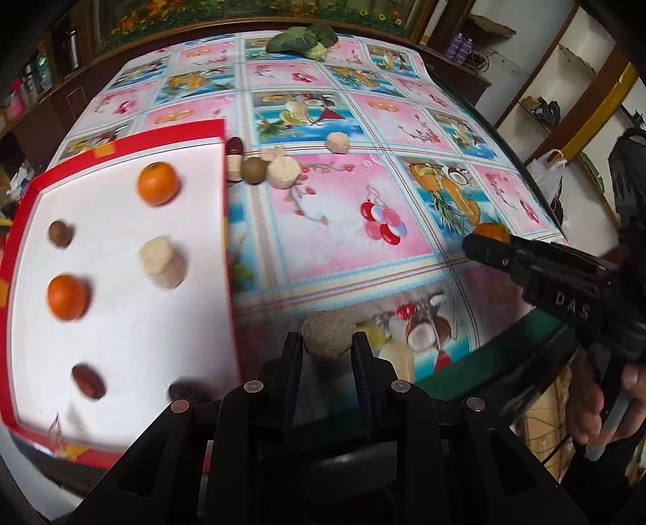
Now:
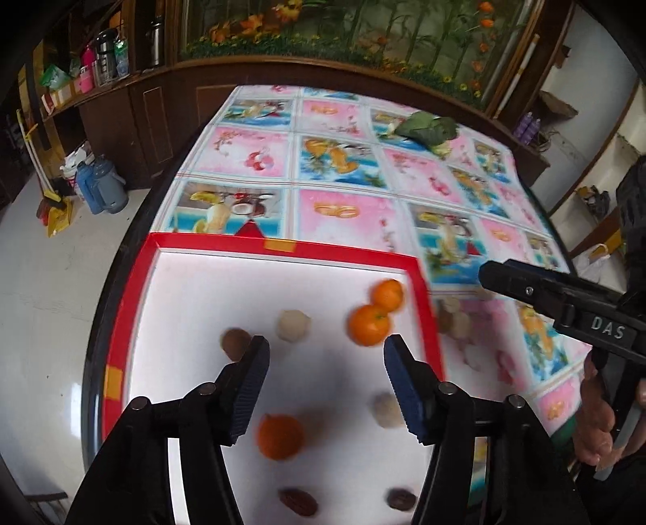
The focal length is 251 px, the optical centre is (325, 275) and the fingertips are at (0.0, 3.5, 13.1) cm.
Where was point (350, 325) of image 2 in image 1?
[141, 189]
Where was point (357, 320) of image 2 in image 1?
[142, 180]
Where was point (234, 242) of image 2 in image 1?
[77, 163]
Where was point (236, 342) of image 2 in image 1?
[59, 230]
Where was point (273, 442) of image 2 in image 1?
[56, 298]
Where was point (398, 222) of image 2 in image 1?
[233, 107]
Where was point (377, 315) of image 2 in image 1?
[152, 167]
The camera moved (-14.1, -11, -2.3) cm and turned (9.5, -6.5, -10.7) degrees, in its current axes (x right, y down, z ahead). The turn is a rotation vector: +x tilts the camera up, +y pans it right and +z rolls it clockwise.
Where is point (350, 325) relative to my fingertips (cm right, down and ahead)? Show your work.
In image 1: (141, 189)
Lens distortion: too large to triangulate
Estimated depth ≈ 20.1 cm
Right of the camera = (x − centre x) × depth ÷ focal length = (350 − 325) × 20.1 ÷ 251 = 2.0 cm
Down from the camera = (y − centre y) × depth ÷ focal length = (325 − 275) × 20.1 ÷ 251 = 4.0 cm
From the fingertips = (right, down, depth) − fingertips = (2.0, 4.0, 20.1) − (0.0, 3.5, 13.1) = (2.0, 0.5, 7.0) cm
Is that point where the fingertips would close? no
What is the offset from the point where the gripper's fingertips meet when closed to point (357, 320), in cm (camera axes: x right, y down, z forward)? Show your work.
In image 1: (142, 180)
Lens distortion: too large to triangulate
Estimated depth ≈ 19.6 cm
Right of the camera = (x − centre x) × depth ÷ focal length = (357 − 325) × 19.6 ÷ 251 = 2.5 cm
Down from the camera = (y − centre y) × depth ÷ focal length = (320 − 275) × 19.6 ÷ 251 = 3.5 cm
From the fingertips = (right, down, depth) − fingertips = (2.5, 3.5, 19.6) − (0.0, 3.5, 13.1) = (2.5, 0.0, 6.5) cm
Is that point where the fingertips would close? no
